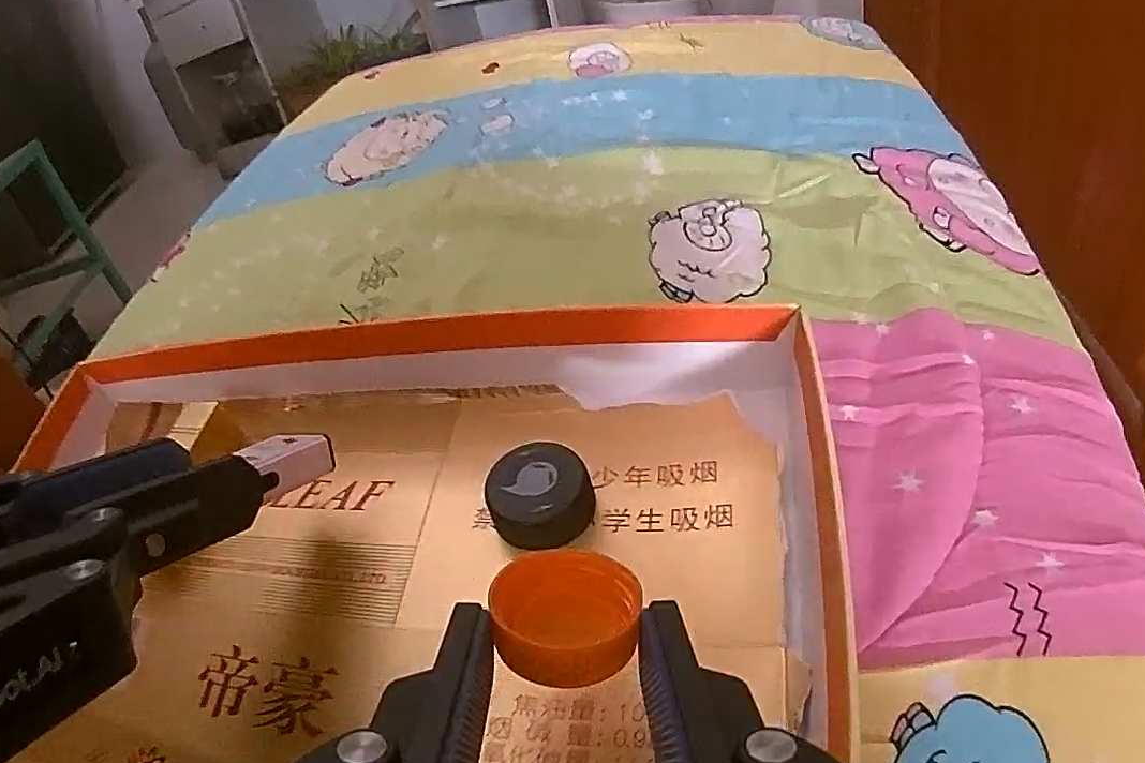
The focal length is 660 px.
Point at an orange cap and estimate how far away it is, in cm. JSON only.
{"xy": [566, 610], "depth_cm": 12.4}
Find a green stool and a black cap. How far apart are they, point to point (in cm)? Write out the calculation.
Green stool: pixel (90, 256), depth ~ 126.8 cm
Black cap: pixel (536, 489), depth ~ 17.7 cm
Gap in the image plane ~ 128.5 cm
Depth gap = 126.8 - 17.7 = 109.1 cm
Total distance = sqrt(gap in the image plane**2 + depth gap**2) = sqrt(128.5**2 + 109.1**2) = 168.6 cm
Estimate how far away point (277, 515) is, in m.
0.202
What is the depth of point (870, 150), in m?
0.286
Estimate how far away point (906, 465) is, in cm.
17.4
